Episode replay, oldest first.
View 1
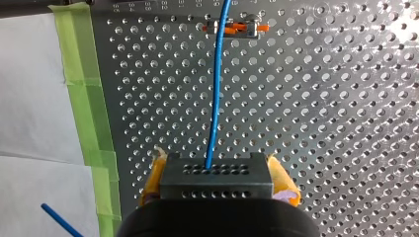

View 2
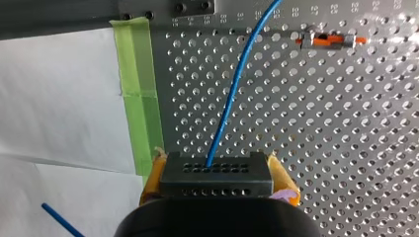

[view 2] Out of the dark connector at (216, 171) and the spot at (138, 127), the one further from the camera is the spot at (138, 127).
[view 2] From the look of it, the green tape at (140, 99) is 16in from the camera.
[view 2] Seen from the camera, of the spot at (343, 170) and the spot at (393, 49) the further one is the spot at (343, 170).
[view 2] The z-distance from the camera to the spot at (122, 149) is 17in.
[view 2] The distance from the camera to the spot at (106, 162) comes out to 18in.
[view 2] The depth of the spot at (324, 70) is 13in.
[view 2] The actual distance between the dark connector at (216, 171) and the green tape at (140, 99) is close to 12in.
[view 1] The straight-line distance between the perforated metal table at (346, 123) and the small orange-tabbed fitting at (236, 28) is 9in.
